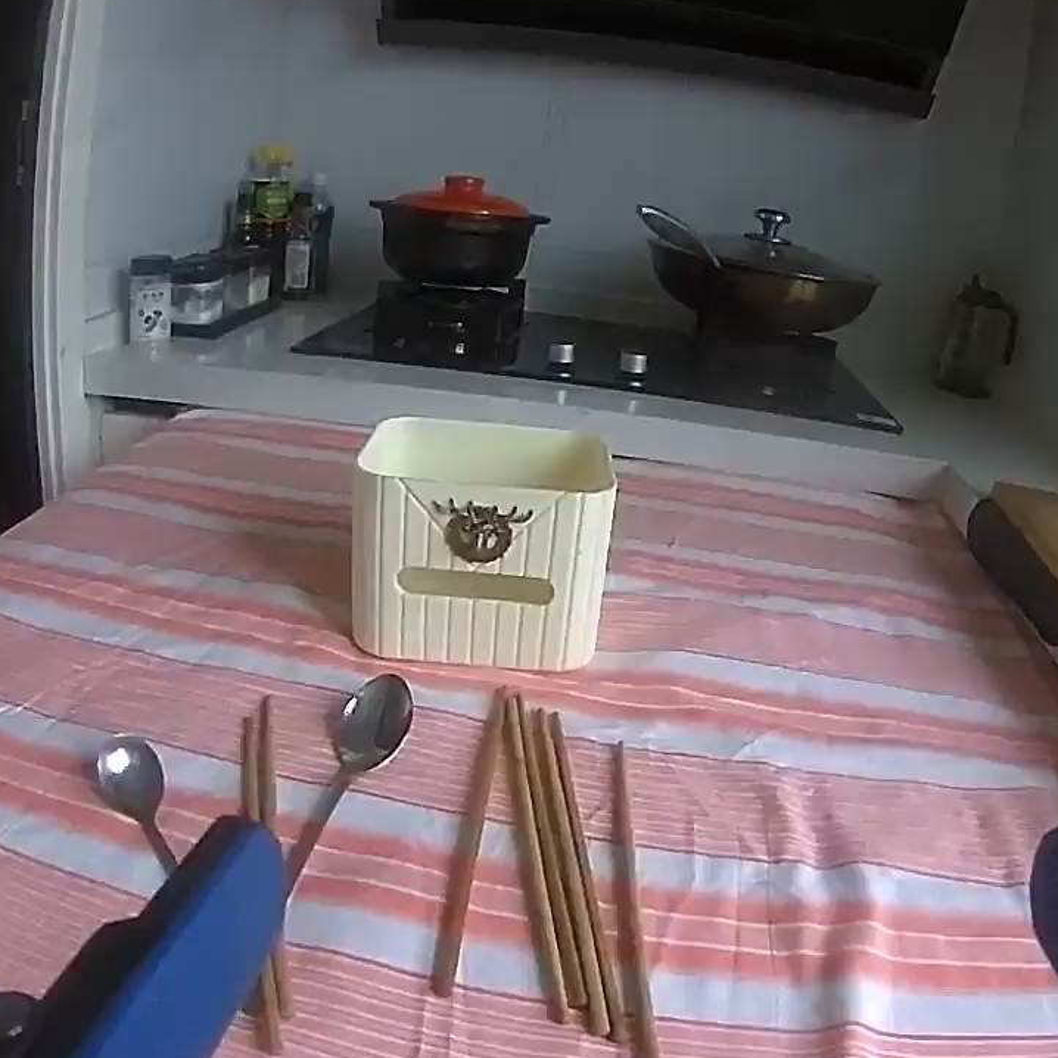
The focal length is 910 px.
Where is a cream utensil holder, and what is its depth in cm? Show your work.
Location: (478, 528)
Endpoints: (352, 534), (606, 554)
Size in pixels = sqrt((606 - 352)^2 + (554 - 534)^2) = 255 px
Real size ≈ 15.6 cm
Distance = focal length * real size / size in pixels = 910 * 15.6 / 255 = 55.7 cm
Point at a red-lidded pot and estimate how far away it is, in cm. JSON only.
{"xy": [445, 236], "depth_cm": 110.0}
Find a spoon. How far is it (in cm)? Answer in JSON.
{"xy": [125, 768], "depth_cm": 38.7}
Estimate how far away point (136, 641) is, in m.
0.515
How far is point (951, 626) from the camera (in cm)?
70.8
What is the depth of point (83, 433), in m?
0.929
